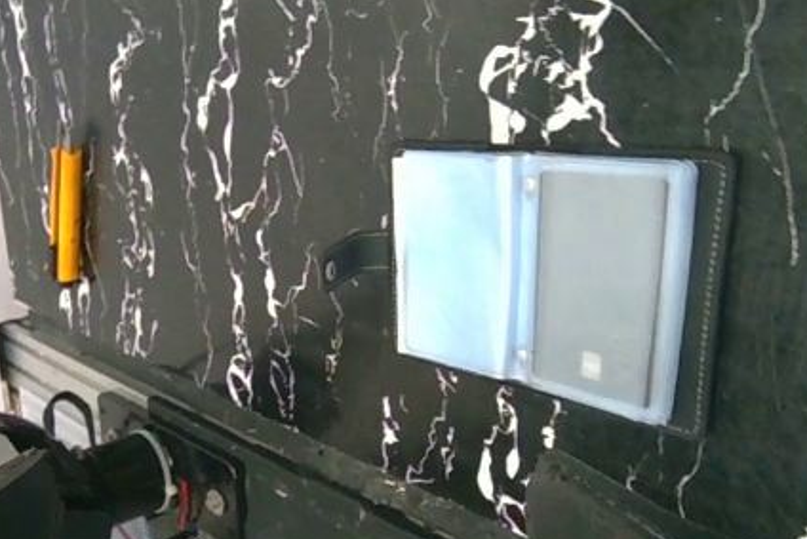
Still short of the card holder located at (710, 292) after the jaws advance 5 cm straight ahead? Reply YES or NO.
YES

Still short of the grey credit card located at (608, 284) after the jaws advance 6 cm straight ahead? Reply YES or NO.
YES

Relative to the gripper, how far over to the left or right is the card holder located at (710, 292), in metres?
Right: 0.146 m

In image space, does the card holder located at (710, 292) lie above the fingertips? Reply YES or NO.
YES

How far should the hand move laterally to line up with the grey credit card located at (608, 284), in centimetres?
Right: 11.9 cm

